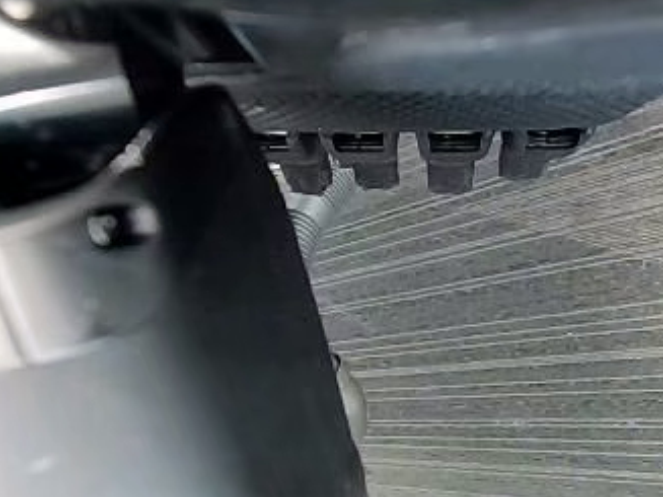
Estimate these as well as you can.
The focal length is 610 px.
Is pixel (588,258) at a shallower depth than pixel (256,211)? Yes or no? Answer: No
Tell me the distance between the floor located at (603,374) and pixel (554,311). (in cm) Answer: 9.3 cm
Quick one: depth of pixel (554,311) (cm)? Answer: 70.8 cm
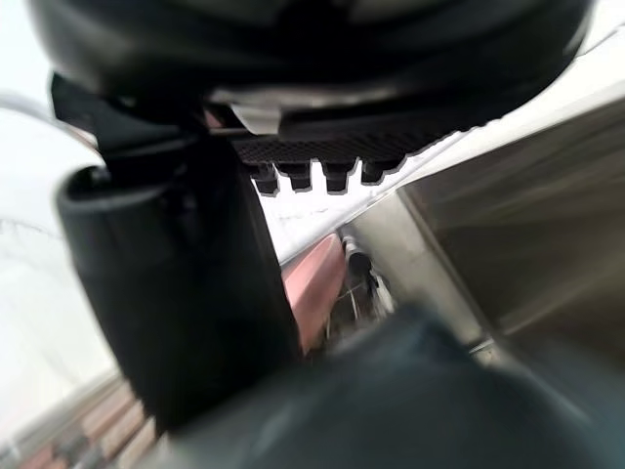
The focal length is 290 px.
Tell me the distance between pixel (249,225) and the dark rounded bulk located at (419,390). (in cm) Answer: 4.5 cm
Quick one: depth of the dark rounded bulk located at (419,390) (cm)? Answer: 5.6 cm
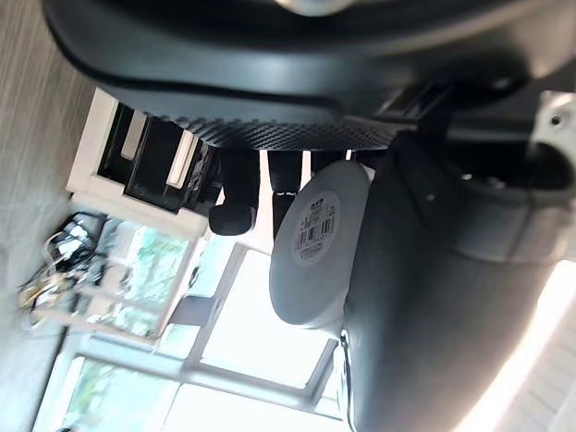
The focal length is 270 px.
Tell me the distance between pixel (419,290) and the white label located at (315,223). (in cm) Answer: 5.2 cm
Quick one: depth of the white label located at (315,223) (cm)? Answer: 9.7 cm
